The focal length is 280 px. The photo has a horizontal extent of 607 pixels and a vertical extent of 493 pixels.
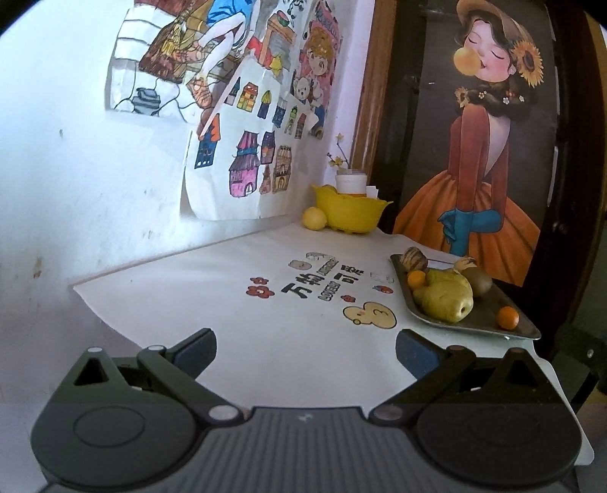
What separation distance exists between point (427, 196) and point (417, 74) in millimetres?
493

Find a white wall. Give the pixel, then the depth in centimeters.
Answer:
(84, 178), 19.6 centimeters

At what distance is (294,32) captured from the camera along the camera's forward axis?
1.389 feet

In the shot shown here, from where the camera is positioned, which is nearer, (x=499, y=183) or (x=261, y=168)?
(x=261, y=168)

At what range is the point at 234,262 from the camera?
0.373m

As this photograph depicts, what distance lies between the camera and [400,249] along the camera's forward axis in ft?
2.143

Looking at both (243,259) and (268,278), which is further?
(243,259)

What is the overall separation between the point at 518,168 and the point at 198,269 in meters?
1.101

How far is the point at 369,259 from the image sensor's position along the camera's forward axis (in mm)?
529

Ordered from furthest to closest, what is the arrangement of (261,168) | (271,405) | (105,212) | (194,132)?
(261,168), (194,132), (105,212), (271,405)

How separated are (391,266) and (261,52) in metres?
0.450

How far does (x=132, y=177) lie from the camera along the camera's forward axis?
25.4cm

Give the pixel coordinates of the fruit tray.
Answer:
(478, 324)

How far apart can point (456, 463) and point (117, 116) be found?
1.079ft

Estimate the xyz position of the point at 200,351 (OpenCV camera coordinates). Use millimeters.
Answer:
(-47, 39, 115)

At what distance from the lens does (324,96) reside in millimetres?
659

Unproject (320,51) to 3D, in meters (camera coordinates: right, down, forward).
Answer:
(0.036, -0.527, 0.554)

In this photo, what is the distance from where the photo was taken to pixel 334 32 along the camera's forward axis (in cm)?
57.0

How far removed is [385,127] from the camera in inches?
37.26
